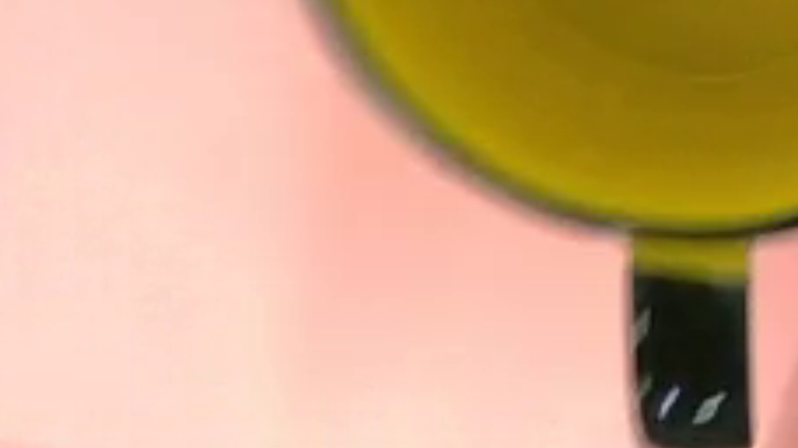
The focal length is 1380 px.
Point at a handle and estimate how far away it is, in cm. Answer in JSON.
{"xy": [691, 285], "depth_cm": 15.9}
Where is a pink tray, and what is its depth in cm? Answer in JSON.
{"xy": [5, 232], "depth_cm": 24.7}
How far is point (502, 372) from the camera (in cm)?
24.8
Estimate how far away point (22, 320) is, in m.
0.252
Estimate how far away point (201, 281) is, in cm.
24.7
